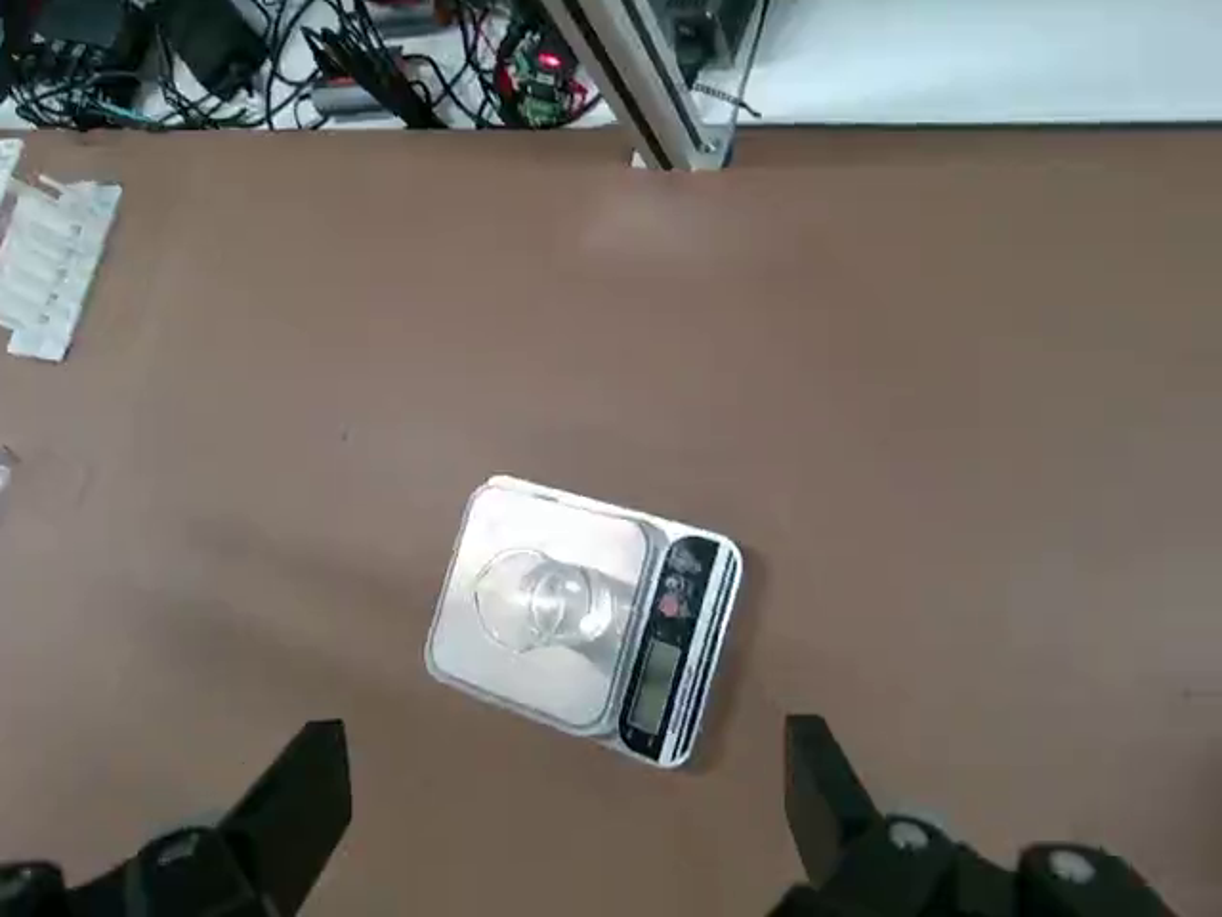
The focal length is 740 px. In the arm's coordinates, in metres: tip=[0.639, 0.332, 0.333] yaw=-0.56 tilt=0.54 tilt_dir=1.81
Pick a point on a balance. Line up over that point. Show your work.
Balance: at (579, 625)
Where the gripper would land: (817, 675)
Gap right in the image: about -0.141 m
Gap up in the image: about 0.032 m
Image right, in the arm's axes = (cos(yaw), sin(yaw)) = (cos(-0.56), sin(-0.56)) = (0.847, -0.531)
Image up, in the arm's axes = (-sin(yaw), cos(yaw)) = (0.531, 0.847)
Move = gap right * image right + gap up * image up = -0.141 * (0.847, -0.531) + 0.032 * (0.531, 0.847) = (-0.102, 0.102) m
New position = tip + move = (0.639, 0.332) + (-0.102, 0.102) = (0.537, 0.434) m
Length of the move = sqrt((-0.102)^2 + 0.102^2) = 0.144 m
Already lined up (within 0.02 m)? 0.144 >= 0.02, so no
